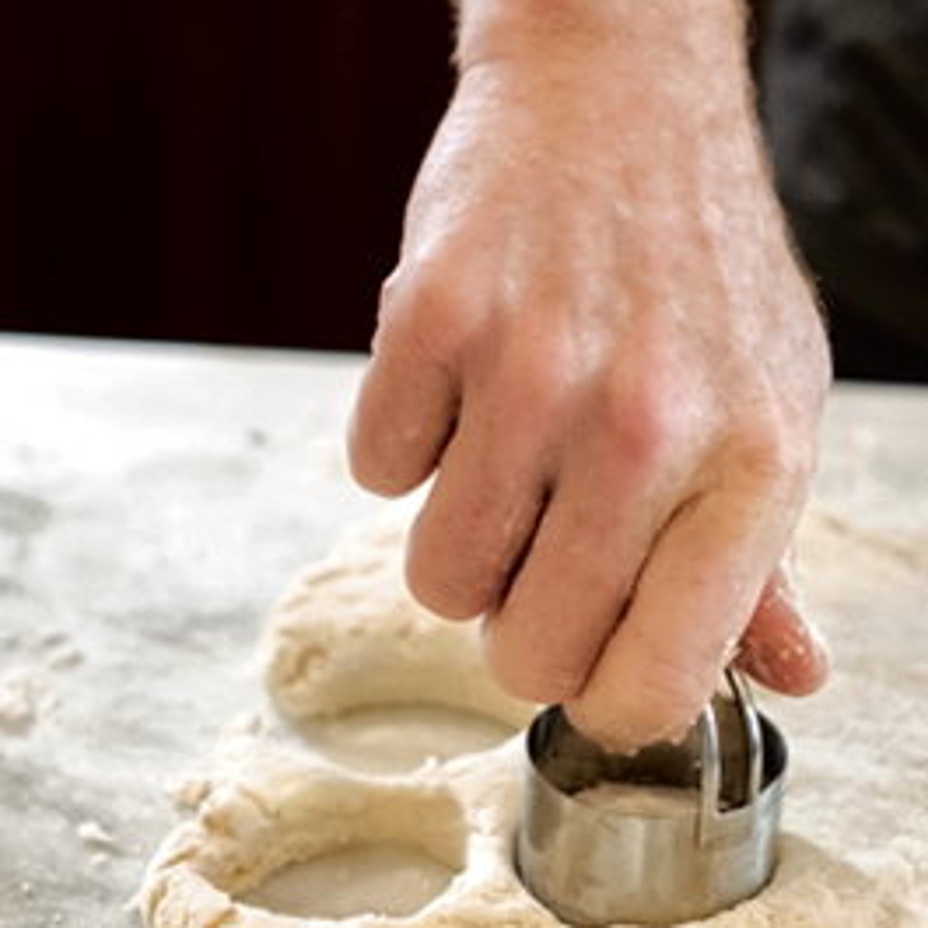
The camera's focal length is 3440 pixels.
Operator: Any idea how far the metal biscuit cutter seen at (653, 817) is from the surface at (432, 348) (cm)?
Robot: 12.8 cm
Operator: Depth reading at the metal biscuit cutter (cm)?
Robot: 76.9 cm
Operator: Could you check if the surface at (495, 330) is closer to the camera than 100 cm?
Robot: yes
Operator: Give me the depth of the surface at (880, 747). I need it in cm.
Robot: 85.9 cm
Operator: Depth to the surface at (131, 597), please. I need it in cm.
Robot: 90.3 cm
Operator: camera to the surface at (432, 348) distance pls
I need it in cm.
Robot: 71.4 cm
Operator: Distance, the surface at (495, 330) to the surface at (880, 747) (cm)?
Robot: 20.1 cm
